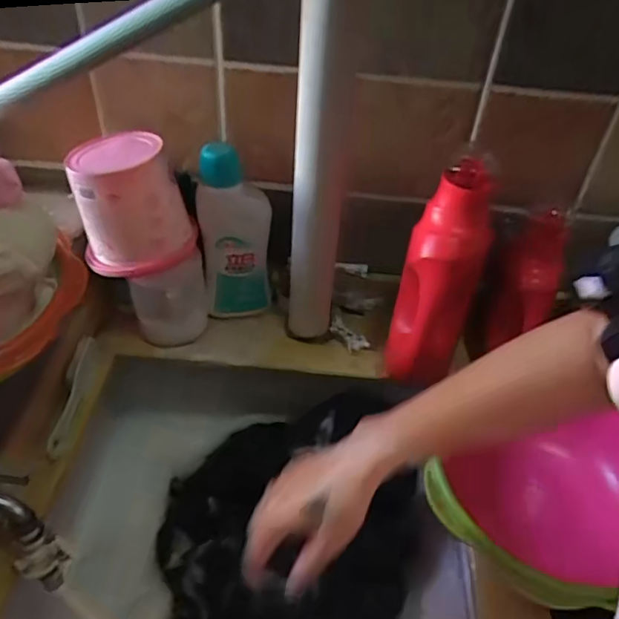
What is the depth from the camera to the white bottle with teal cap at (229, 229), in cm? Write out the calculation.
Opposite edges: (232, 145), (232, 317)
Physical size across the line of sight ≈ 22.8 cm
Size in the image = 317 - 145 = 172 px
Focal length ≈ 560 px
Distance from the camera = focal length · physical size / size in the image = 560 · 22.8 / 172 = 74.2 cm
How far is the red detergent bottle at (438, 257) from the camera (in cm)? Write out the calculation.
Opposite edges: (475, 156), (405, 380)
Physical size across the line of sight ≈ 27.3 cm
Size in the image = √((475 - 405)² + (380 - 156)²) = 235 px
Distance from the camera = focal length · physical size / size in the image = 560 · 27.3 / 235 = 65.1 cm
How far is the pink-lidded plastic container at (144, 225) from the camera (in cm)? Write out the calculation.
Opposite edges: (115, 133), (164, 346)
Physical size across the line of sight ≈ 27.9 cm
Size in the image = √((164 - 115)² + (346 - 133)²) = 219 px
Distance from the camera = focal length · physical size / size in the image = 560 · 27.9 / 219 = 71.3 cm
